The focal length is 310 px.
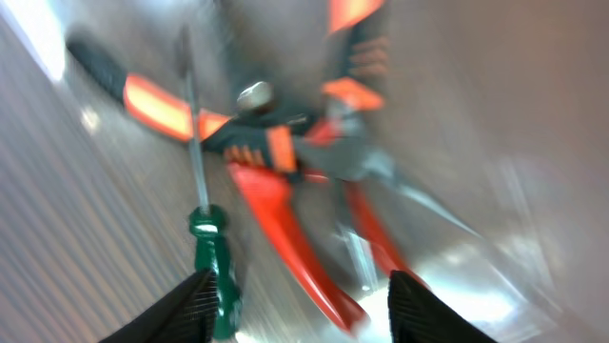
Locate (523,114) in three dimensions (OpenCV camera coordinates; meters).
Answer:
(0.098, -0.025, 0.135)

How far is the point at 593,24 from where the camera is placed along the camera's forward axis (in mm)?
126

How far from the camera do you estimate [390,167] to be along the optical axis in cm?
14.1

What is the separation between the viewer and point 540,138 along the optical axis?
0.138 meters

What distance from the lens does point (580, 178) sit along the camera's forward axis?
0.466 feet

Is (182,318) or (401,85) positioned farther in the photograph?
(401,85)

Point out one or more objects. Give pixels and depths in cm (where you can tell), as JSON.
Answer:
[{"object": "green-handled screwdriver", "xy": [211, 267]}, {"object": "tools", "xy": [318, 279], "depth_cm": 13.4}]

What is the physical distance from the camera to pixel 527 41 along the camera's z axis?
128mm

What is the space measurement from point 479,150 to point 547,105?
3.4 centimetres

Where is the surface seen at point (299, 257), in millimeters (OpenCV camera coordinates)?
(-1, 37, 130)

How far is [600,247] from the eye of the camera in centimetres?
15.0

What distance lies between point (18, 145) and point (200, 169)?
0.084m

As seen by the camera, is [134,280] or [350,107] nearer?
[350,107]

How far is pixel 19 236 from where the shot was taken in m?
0.152

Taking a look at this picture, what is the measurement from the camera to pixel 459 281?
0.156 metres

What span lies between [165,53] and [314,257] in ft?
0.357

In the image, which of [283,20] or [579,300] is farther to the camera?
[579,300]

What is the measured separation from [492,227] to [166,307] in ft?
0.480
